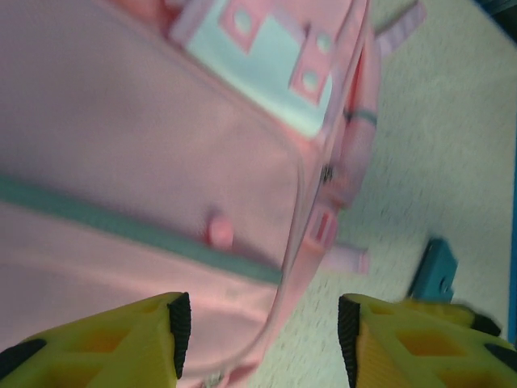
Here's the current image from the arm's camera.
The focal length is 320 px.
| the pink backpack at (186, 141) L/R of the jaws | left |
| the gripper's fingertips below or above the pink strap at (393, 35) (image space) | below |
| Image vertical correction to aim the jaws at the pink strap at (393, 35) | up |
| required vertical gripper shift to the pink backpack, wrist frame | up 2.6 centimetres |
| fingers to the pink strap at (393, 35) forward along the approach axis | 38.1 centimetres |
